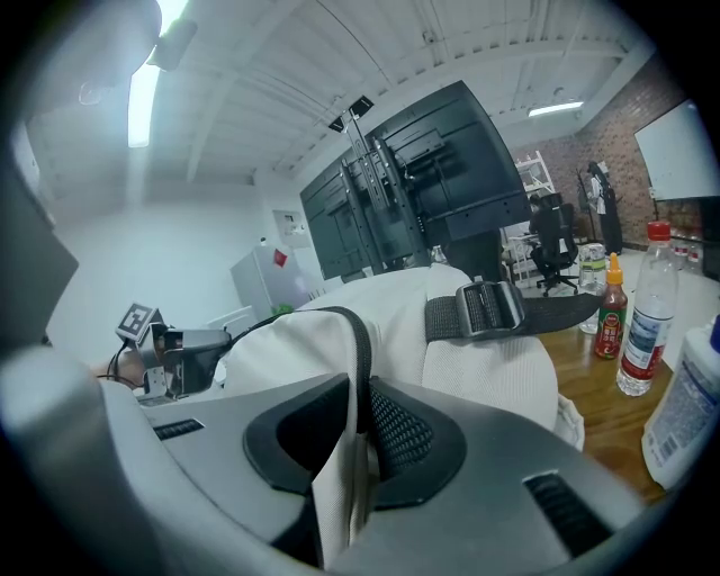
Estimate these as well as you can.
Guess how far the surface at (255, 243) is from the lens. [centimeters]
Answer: 203.7 centimeters
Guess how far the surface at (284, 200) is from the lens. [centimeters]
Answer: 234.3 centimeters
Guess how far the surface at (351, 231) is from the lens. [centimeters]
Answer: 94.8 centimeters
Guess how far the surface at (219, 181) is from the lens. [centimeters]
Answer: 176.3 centimeters
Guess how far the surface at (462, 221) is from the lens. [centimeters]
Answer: 58.7 centimeters
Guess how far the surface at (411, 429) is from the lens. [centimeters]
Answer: 6.2 centimeters
